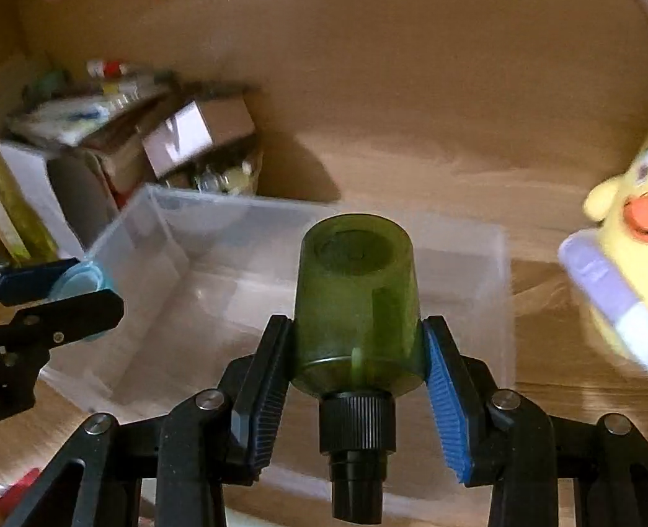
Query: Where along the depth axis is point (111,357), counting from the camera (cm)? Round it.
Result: Close to 24 cm.
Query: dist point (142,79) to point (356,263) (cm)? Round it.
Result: Approximately 30 cm.
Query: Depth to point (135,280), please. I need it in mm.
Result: It's roughly 269 mm from the lens.
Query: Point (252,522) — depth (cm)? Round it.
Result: Its depth is about 17 cm.
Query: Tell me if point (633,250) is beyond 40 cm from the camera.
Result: nope
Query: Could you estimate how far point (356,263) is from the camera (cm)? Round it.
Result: It's about 12 cm away.
